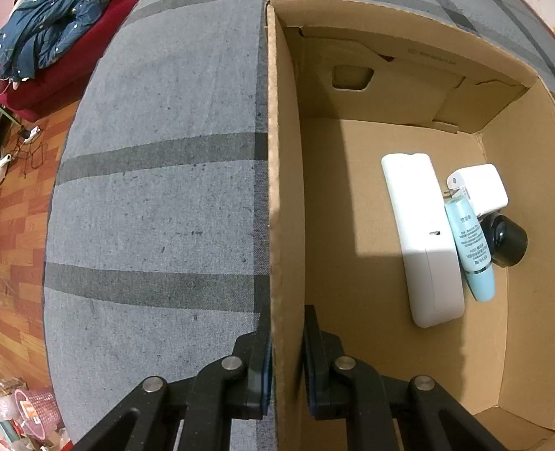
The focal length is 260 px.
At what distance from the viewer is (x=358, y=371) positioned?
0.067m

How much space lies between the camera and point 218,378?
0.065m

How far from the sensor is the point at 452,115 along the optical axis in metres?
0.183

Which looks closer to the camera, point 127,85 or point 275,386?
point 275,386

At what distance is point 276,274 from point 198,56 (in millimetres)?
274

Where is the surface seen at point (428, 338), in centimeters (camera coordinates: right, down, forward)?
(11.7, 8.6, 16.1)

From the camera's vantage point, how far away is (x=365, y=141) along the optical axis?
0.659 feet

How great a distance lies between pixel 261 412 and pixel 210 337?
12.3 centimetres

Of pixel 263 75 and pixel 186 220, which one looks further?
pixel 263 75

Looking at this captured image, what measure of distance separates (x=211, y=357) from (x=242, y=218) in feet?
0.346

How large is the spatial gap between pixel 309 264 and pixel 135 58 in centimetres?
32.9

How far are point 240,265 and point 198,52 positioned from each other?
9.49 inches

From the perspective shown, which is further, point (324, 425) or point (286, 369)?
point (324, 425)

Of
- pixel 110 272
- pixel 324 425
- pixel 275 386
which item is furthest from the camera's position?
pixel 110 272

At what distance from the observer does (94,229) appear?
19.5 centimetres

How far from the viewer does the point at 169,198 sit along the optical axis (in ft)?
0.642

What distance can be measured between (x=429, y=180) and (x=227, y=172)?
0.159m

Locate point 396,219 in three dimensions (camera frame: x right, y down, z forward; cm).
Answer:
(8.9, -0.6, 17.9)

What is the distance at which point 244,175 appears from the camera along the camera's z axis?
196mm

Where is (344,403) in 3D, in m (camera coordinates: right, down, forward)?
(0.019, 0.051, 0.059)

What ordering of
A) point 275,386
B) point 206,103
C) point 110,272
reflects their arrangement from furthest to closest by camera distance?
point 206,103 > point 110,272 > point 275,386

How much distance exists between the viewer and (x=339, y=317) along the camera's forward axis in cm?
16.9

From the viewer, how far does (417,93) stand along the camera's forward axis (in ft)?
0.545
